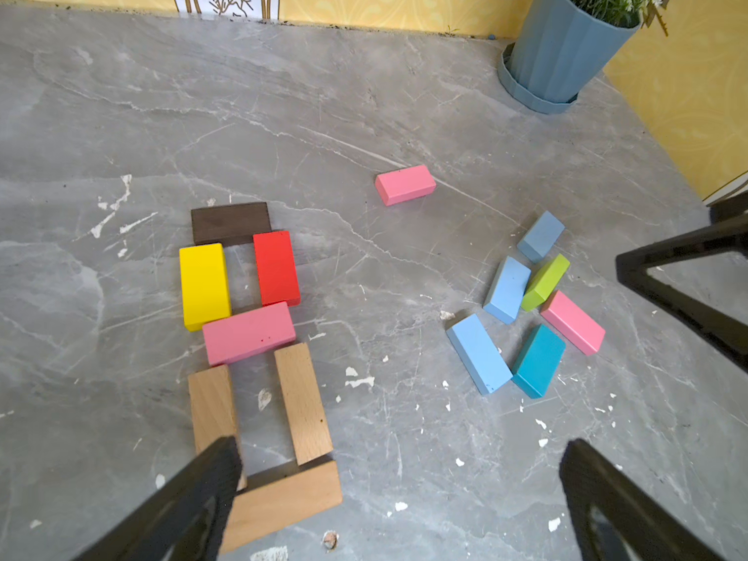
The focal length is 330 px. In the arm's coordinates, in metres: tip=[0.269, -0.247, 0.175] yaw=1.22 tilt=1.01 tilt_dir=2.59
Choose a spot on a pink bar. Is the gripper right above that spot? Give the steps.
Pink bar: pixel (249, 332)
Spot straight below the gripper: (328, 462)
Offset right in the picture: about -0.065 m
Offset up in the picture: about 0.079 m
Picture right, in the arm's axes = (cos(yaw), sin(yaw)) = (cos(1.22), sin(1.22)) = (0.344, 0.939)
Picture up, in the arm's axes = (-sin(yaw), cos(yaw)) = (-0.939, 0.344)
Move = offset right * picture right + offset up * picture up = -0.065 * (0.344, 0.939) + 0.079 * (-0.939, 0.344) = (-0.097, -0.034) m
Goal = tip + move = (0.269, -0.247) + (-0.097, -0.034) = (0.172, -0.281) m
Distance to move = sqrt((-0.097)^2 + (-0.034)^2) = 0.103 m
Lined up (within 0.02 m)? 0.103 >= 0.02, so no
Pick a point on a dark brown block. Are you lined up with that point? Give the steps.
Dark brown block: pixel (230, 222)
Spot straight below the gripper: (328, 462)
Offset right in the picture: about -0.096 m
Offset up in the picture: about 0.165 m
Picture right, in the arm's axes = (cos(yaw), sin(yaw)) = (cos(1.22), sin(1.22)) = (0.344, 0.939)
Picture up, in the arm's axes = (-sin(yaw), cos(yaw)) = (-0.939, 0.344)
Move = offset right * picture right + offset up * picture up = -0.096 * (0.344, 0.939) + 0.165 * (-0.939, 0.344) = (-0.188, -0.033) m
Goal = tip + move = (0.269, -0.247) + (-0.188, -0.033) = (0.081, -0.280) m
Distance to move = sqrt((-0.188)^2 + (-0.033)^2) = 0.191 m
Lined up (within 0.02 m)? 0.191 >= 0.02, so no
